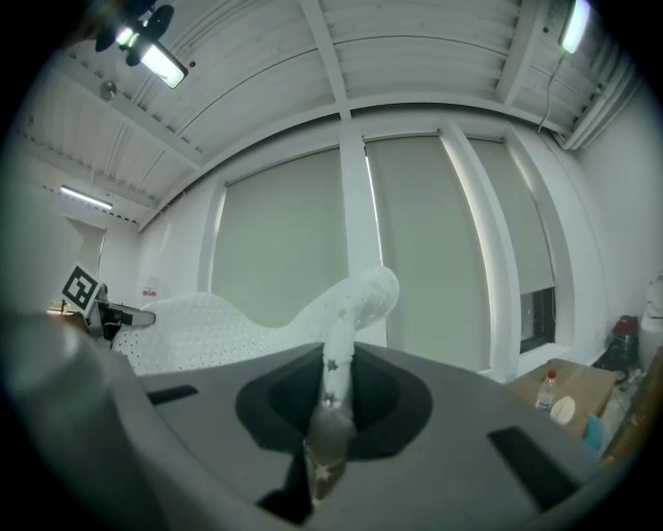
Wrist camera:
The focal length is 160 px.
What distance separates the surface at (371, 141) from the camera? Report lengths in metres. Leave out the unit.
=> 1.294
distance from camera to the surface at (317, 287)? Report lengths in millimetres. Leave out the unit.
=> 1153
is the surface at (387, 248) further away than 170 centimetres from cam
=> Nope.
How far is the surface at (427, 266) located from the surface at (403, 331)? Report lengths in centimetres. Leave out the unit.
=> 48.6
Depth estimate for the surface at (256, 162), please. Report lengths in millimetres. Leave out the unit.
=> 1476
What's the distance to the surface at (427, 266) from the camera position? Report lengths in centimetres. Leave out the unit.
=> 101.3
